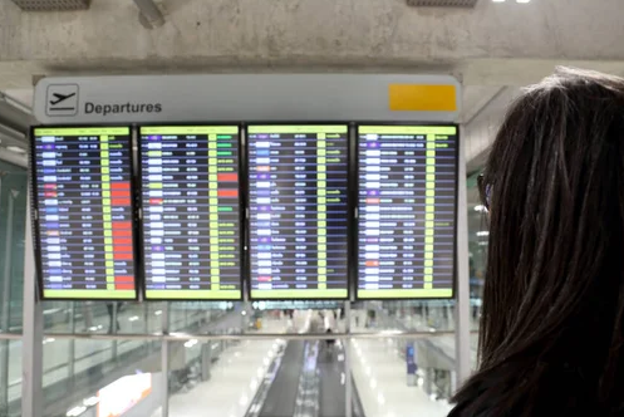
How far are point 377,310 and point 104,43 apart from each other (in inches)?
202

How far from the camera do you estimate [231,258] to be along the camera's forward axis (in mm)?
2824

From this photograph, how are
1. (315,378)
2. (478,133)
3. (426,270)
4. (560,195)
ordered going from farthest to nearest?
1. (315,378)
2. (478,133)
3. (426,270)
4. (560,195)

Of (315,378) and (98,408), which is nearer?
(98,408)

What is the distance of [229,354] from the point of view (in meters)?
9.10

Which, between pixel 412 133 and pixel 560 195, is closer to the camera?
pixel 560 195

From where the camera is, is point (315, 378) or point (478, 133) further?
point (315, 378)

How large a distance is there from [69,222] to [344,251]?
1.83 m

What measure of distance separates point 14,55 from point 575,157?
11.8ft

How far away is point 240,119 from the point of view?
9.68ft

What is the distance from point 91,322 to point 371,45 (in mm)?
5624

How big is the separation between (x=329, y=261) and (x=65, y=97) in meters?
2.11

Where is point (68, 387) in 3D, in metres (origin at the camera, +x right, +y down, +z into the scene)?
(-3.48, 2.56, 6.30)

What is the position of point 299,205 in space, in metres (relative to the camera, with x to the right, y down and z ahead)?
(-0.08, -0.02, 2.82)

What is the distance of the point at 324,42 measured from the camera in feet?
9.79

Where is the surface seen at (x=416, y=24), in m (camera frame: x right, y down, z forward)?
(0.72, -1.27, 2.98)

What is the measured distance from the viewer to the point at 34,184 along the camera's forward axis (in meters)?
2.94

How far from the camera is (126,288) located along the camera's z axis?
9.50ft

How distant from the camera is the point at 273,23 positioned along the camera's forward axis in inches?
119

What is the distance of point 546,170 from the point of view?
23.5 inches

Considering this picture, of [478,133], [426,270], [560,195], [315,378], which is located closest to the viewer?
[560,195]

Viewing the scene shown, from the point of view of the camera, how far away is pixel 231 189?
282cm

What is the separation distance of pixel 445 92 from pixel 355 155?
2.50 feet
